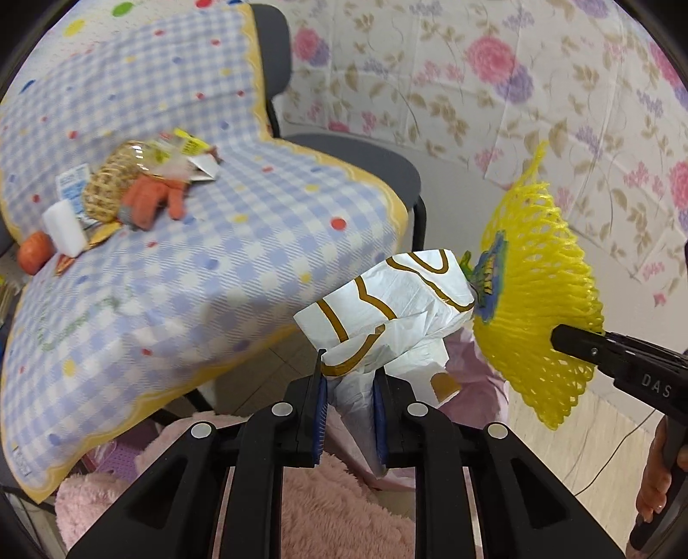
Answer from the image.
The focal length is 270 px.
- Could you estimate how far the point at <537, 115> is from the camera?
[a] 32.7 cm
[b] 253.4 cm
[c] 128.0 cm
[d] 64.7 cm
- a
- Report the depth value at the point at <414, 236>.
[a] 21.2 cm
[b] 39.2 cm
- b
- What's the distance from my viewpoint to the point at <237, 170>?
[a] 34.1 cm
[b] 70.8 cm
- a
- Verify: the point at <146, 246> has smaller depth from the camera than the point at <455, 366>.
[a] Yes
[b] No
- a
